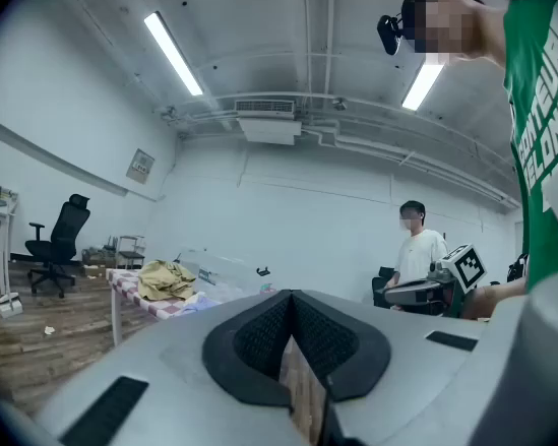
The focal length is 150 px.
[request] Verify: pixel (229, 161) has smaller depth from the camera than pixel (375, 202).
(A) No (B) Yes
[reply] (A) No
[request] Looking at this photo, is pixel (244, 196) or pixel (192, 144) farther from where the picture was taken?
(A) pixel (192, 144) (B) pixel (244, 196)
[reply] (A) pixel (192, 144)
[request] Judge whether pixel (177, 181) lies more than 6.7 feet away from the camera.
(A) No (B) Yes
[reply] (B) Yes
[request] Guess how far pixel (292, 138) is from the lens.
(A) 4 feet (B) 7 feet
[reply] (B) 7 feet
